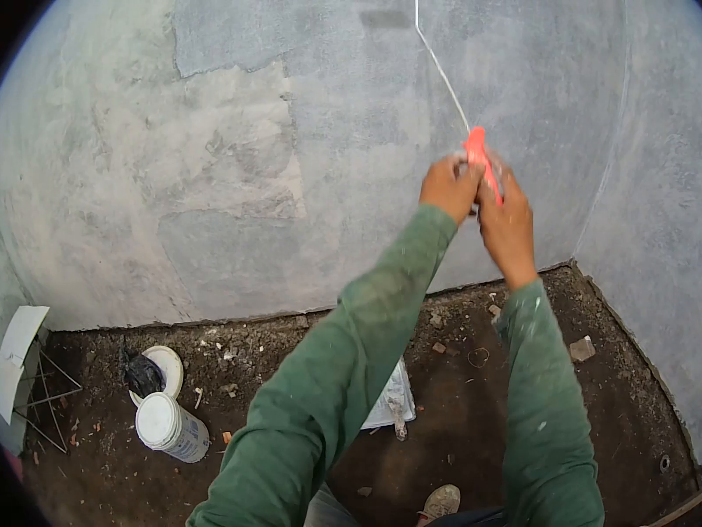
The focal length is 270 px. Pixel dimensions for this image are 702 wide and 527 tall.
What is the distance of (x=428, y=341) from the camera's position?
3.153 ft

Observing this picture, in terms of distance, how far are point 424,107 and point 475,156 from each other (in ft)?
1.258

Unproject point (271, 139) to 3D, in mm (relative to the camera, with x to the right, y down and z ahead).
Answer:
(-200, -304, 599)

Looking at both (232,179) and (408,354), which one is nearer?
(232,179)

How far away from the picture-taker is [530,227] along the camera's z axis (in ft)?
0.882

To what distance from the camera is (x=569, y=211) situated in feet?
2.929

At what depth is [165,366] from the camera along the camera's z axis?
82.9cm

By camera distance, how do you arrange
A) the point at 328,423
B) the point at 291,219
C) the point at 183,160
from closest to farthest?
the point at 328,423 < the point at 183,160 < the point at 291,219

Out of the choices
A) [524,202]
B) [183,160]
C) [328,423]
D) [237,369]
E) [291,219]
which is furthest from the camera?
[237,369]

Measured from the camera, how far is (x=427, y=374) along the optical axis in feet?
2.817

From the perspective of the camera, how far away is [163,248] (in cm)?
72.1

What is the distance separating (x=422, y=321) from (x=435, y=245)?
83.0cm

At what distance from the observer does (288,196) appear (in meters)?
0.709

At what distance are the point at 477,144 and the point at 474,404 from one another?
2.743 ft

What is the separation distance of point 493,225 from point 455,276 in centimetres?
81.1

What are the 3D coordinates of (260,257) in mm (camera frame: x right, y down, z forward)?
(-286, -18, 817)

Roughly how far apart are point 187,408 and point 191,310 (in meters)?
0.368

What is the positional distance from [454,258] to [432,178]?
81.4 cm

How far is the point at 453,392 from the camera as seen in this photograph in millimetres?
815

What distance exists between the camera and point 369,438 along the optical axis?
711mm

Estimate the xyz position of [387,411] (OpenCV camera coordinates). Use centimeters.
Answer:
(10.5, 45.6, 74.0)

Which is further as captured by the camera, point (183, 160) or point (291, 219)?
point (291, 219)
